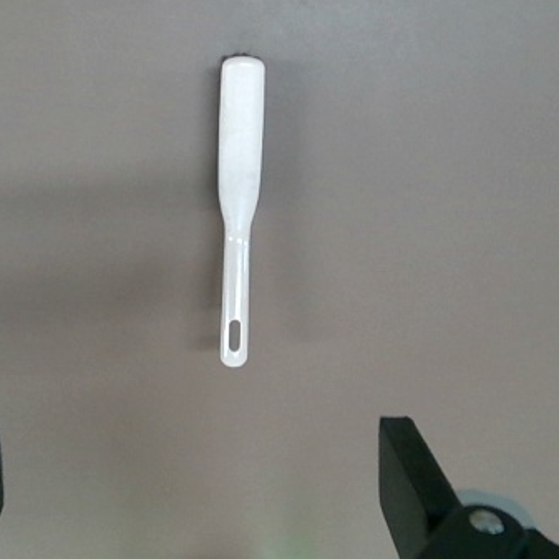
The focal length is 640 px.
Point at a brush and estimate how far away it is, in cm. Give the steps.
Pixel: (239, 186)
Edge pixels: (235, 367), (243, 55)
Apparent span = sqrt((243 - 235)**2 + (367 - 55)**2) = 312 px
Physical span ~ 28.5 cm
Depth = focal length * physical span / apparent span = 640 * 28.5 / 312 = 58.5 cm
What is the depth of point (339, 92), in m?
0.616
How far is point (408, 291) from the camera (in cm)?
65.4
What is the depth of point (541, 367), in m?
0.669
